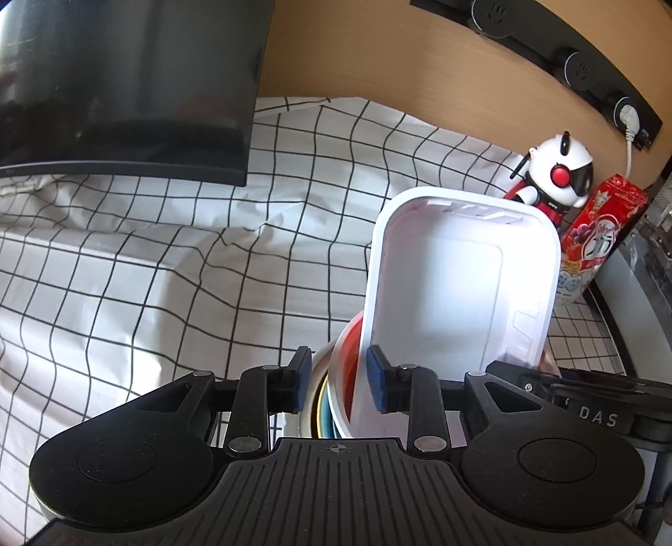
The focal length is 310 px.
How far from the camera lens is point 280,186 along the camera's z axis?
0.38 meters

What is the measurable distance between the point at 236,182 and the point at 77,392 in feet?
0.85

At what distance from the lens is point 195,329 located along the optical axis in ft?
0.86

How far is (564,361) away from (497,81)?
1.348 ft

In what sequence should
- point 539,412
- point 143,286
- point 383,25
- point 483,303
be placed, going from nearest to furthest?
point 539,412
point 483,303
point 143,286
point 383,25

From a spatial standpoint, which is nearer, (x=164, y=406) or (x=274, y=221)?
(x=164, y=406)

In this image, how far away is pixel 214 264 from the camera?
315mm

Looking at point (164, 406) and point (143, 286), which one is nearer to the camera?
point (164, 406)

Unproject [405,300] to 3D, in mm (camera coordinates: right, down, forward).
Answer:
(40, 13, 179)

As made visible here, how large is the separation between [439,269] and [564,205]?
28.9cm

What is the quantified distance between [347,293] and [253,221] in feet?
0.47

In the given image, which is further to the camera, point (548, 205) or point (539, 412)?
point (548, 205)

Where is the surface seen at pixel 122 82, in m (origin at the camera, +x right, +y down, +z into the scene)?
(-0.205, -0.186, 0.203)

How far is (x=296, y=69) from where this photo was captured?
315 millimetres

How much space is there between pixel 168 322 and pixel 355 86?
0.33m

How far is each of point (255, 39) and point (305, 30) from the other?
122mm

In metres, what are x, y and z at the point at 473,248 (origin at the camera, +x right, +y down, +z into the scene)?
(0.082, -0.018, 0.176)

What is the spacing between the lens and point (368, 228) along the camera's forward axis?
15.47 inches

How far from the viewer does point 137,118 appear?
0.23m

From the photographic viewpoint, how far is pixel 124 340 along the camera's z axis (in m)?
0.21

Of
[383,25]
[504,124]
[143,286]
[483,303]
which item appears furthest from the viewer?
[504,124]

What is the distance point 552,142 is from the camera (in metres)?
0.30

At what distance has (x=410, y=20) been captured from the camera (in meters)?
0.27
